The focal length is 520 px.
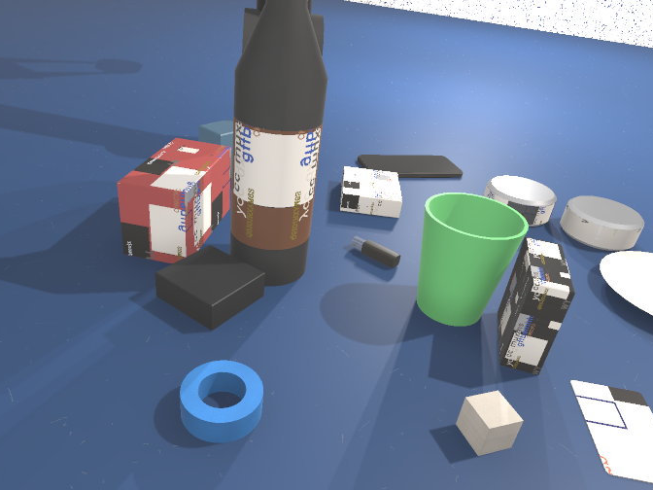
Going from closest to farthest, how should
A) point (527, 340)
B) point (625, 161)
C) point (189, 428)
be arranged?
point (189, 428), point (527, 340), point (625, 161)

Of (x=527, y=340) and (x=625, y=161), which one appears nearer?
(x=527, y=340)

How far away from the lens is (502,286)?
531mm

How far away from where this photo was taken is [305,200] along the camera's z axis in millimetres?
453

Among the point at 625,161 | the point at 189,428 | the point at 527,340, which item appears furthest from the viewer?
the point at 625,161

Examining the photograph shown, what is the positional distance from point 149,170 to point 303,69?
19.0cm

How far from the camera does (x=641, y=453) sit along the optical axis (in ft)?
1.200

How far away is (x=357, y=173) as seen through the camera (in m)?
0.682

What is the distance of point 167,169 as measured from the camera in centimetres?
49.3

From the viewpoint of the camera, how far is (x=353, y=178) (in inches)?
26.25

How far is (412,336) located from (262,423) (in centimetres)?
15.8

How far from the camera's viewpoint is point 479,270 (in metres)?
0.424

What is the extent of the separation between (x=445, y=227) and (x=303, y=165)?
0.126m

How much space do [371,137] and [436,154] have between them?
11.5 centimetres

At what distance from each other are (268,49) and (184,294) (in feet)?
0.671

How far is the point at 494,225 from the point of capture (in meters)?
0.473

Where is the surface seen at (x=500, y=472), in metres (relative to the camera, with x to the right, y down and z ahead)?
(0.112, 0.146, 0.338)

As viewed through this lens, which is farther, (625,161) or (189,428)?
(625,161)

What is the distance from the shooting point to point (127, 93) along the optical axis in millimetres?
957

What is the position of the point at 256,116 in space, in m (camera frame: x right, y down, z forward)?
(-0.055, -0.101, 0.403)

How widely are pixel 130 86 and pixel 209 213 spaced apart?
0.611 meters

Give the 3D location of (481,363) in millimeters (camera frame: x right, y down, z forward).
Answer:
(125, 96, 426)
